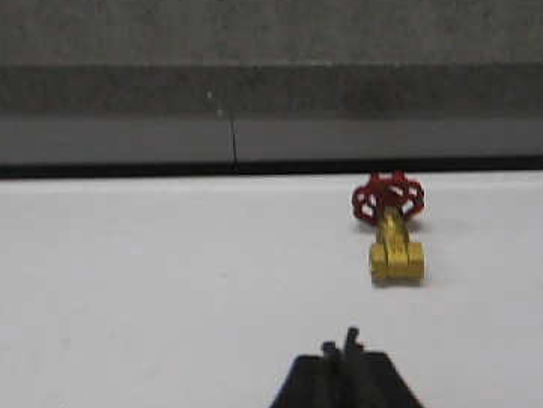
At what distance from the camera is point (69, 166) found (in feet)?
2.00

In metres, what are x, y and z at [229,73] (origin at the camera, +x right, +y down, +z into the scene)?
(-0.030, -0.095, 0.548)

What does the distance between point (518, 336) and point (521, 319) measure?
1.6 centimetres

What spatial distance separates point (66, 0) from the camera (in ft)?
1.75

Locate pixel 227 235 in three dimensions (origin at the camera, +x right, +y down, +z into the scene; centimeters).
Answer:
(-3.1, 2.3, 53.9)

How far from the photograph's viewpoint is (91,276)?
1.672ft

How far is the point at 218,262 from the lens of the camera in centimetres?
51.5

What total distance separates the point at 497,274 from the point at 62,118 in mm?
341

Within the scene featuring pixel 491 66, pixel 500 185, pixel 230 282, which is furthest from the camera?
pixel 500 185

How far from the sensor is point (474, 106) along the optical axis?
0.56 m

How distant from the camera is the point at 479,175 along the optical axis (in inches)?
23.09

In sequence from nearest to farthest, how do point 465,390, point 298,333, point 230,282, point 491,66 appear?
1. point 465,390
2. point 298,333
3. point 230,282
4. point 491,66

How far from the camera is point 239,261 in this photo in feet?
1.69

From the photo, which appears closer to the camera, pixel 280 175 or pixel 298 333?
pixel 298 333

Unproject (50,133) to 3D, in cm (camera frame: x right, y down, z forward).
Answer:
(-16.8, -5.4, 58.7)

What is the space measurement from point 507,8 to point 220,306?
295 millimetres

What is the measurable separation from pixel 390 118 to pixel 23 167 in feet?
0.96

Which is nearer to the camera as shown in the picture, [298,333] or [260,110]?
[298,333]

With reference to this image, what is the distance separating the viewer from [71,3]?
0.53 m

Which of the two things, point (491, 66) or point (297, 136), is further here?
point (297, 136)

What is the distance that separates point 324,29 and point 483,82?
0.12m

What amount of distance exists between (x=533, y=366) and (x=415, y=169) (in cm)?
22.0

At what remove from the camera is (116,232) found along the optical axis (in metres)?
0.55
